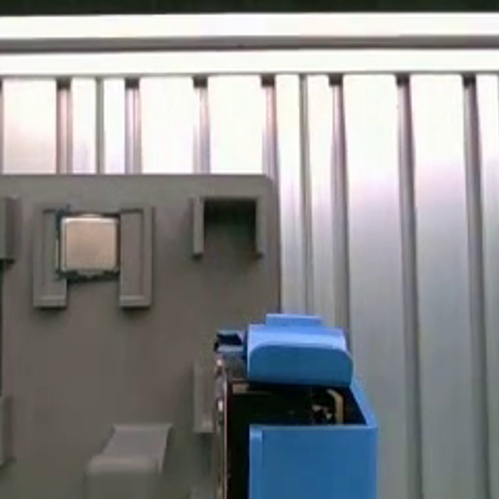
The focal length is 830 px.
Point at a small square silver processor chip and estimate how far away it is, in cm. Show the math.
Pixel: (88, 238)
Edges: (88, 215), (88, 275)
Apparent size = 275 - 215 = 60 px
Actual size: about 3.3 cm
Distance = focal length * actual size / apparent size = 830 * 3.3 / 60 = 45.6 cm
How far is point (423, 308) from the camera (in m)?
0.473
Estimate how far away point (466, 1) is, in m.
1.314
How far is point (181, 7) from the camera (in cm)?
128.8
